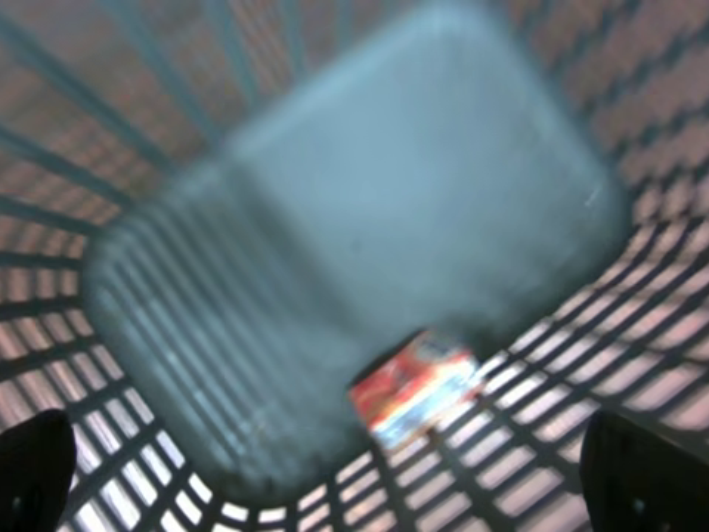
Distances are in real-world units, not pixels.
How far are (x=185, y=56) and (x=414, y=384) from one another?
8.83 inches

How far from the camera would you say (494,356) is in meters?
0.33

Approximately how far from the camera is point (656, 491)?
0.242 feet

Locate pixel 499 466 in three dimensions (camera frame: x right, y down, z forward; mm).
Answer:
(69, 95, 233)

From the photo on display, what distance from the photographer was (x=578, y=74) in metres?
0.33

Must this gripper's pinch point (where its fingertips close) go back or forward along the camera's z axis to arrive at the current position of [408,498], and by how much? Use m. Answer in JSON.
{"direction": "forward", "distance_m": 0.159}

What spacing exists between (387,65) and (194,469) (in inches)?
12.44

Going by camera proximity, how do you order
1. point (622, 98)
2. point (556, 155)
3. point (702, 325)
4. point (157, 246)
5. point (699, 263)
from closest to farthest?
point (702, 325)
point (699, 263)
point (622, 98)
point (157, 246)
point (556, 155)

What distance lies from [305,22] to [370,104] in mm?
88

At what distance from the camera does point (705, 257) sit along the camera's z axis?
273 millimetres

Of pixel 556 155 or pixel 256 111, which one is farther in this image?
pixel 556 155

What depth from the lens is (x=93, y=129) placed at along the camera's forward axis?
233mm

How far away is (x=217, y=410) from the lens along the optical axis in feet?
1.11

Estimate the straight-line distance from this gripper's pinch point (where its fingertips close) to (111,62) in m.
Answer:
0.19

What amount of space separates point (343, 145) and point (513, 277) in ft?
0.51

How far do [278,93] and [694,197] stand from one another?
0.871ft

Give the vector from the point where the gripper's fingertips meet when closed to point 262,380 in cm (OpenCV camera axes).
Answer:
(-5.9, 4.8, 24.6)

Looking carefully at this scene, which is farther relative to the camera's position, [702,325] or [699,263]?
[699,263]

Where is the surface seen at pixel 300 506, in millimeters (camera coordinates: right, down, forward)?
(-36, 160, 316)

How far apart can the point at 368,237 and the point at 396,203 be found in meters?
0.03

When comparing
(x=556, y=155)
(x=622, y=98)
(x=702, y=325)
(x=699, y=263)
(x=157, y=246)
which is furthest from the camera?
(x=556, y=155)

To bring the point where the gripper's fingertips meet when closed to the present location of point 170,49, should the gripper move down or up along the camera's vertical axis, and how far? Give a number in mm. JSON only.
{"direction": "up", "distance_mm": 137}

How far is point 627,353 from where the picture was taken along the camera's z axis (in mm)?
249

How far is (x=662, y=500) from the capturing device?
0.07 metres

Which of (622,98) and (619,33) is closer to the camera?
(619,33)

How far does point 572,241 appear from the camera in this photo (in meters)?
0.36

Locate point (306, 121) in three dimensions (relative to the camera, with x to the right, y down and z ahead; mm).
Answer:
(-35, -104, 345)
